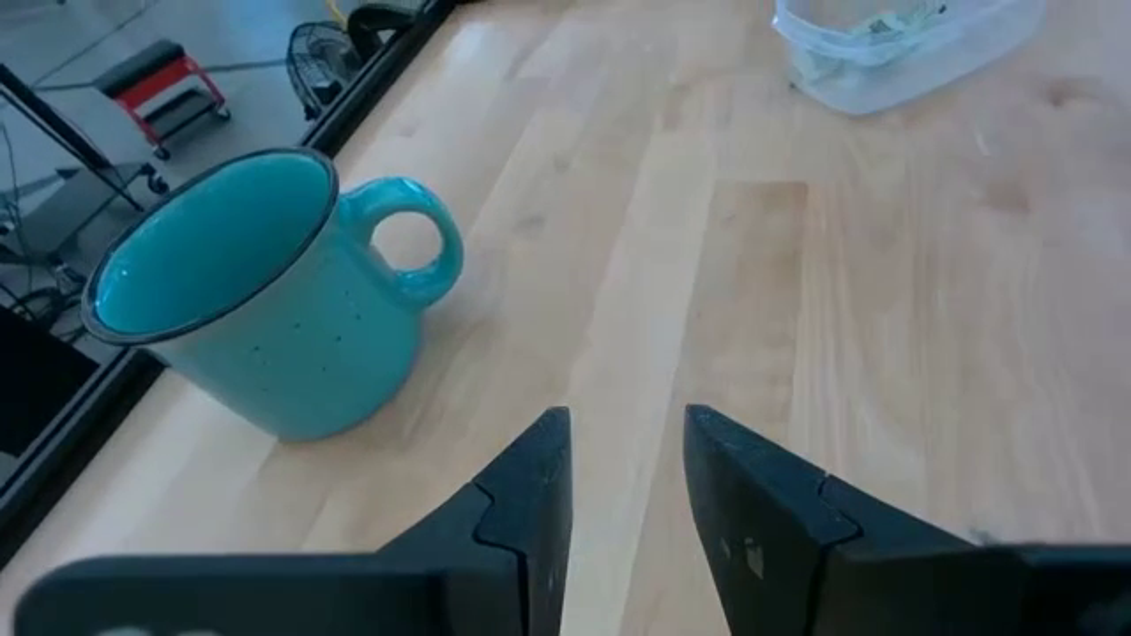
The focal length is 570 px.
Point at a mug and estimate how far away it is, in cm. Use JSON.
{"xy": [218, 285], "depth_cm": 27.4}
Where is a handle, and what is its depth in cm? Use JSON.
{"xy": [391, 195], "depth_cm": 25.2}
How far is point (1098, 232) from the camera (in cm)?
24.1
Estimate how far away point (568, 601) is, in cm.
20.3
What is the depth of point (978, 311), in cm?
23.2
